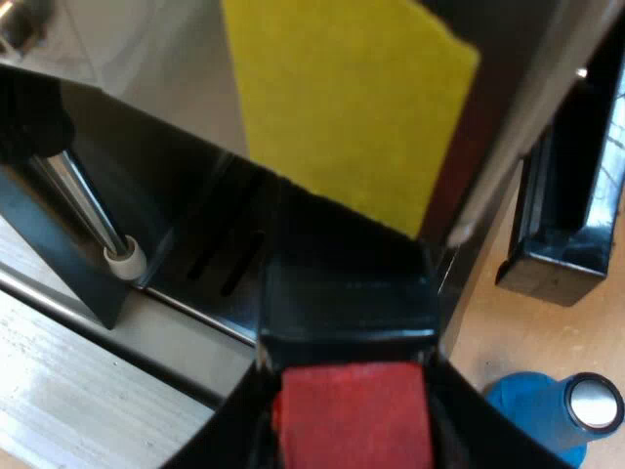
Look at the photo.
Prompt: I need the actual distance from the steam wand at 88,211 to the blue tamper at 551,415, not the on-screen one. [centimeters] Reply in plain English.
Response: Straight-line distance, the steam wand at 88,211 to the blue tamper at 551,415: 19.4 cm.

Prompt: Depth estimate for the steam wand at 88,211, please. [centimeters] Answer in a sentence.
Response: Along the camera's viewing axis, the steam wand at 88,211 is 18.7 cm out.

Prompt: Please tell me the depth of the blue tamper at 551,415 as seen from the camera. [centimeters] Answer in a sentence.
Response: Relative to the camera, the blue tamper at 551,415 sits at a depth of 24.5 cm.

